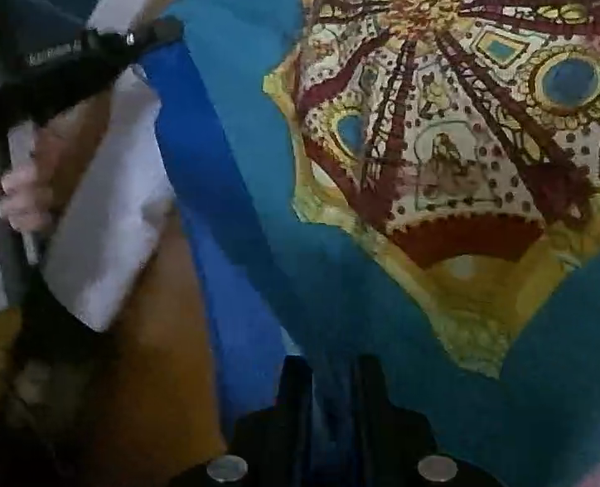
pixel x=0, y=263 camera distance (centimetres): 25.6
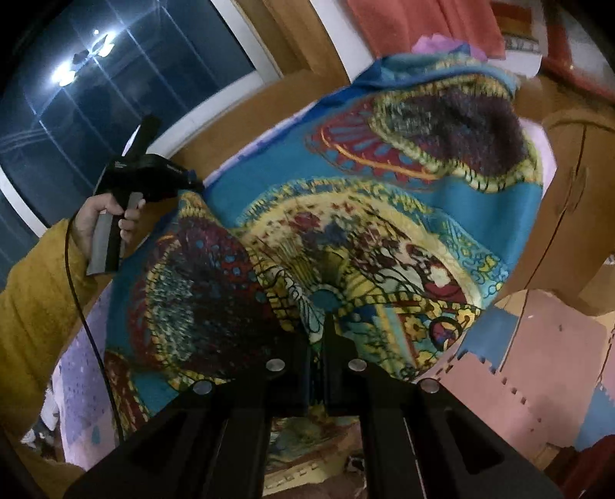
pixel x=444, y=306 camera distance (centimetres): 10.7
